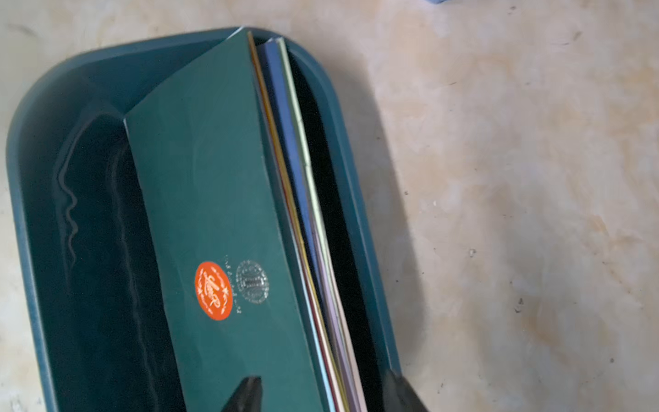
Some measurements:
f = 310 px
Between the spot at (503,158) and the spot at (276,125), the greater distance from the camera belongs to the spot at (503,158).
Between the spot at (35,241) and the spot at (551,47), the greater distance from the camera belongs to the spot at (551,47).
Between the spot at (350,319) and the spot at (643,234), the greater distance from the camera belongs to the spot at (643,234).
From the viewpoint of this photo, the spot at (281,65) is 0.148m away.
The vector from the spot at (350,319) to the spot at (276,125) has a length of 0.102m.
